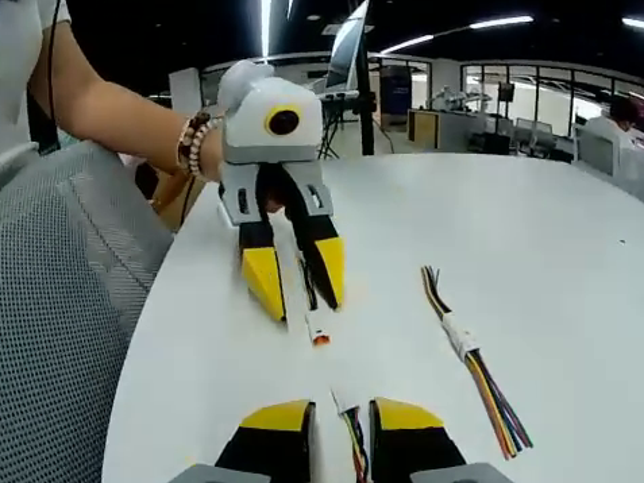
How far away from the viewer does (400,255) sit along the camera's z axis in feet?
0.81

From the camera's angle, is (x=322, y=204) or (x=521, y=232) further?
(x=521, y=232)

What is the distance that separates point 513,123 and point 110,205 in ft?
21.43

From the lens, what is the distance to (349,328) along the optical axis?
175 mm

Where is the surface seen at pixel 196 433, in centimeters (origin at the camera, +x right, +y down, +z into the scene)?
(-6.7, 9.6, 11.2)

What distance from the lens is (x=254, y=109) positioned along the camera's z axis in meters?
0.19

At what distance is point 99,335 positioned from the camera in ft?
0.55

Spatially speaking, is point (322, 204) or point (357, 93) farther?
point (357, 93)

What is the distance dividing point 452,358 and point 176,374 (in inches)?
6.66

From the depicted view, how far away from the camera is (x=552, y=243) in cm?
25.0

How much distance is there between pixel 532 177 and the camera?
513 mm

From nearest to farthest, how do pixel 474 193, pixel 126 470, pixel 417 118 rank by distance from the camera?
pixel 126 470 → pixel 474 193 → pixel 417 118

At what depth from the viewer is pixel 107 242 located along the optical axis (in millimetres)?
224

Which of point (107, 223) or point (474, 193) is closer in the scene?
point (107, 223)

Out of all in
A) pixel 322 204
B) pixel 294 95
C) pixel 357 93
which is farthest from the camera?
pixel 357 93

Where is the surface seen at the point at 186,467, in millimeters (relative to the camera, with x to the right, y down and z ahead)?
(-68, 106, 94)

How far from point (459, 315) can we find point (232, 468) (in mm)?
168

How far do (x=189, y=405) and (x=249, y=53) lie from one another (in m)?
6.88

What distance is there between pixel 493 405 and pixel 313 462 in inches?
3.71

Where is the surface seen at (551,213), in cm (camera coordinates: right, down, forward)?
(34.0, -5.5, 32.6)

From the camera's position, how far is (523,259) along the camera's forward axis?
22.5 cm

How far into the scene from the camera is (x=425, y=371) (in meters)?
0.14

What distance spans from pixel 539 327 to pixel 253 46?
21.865 ft
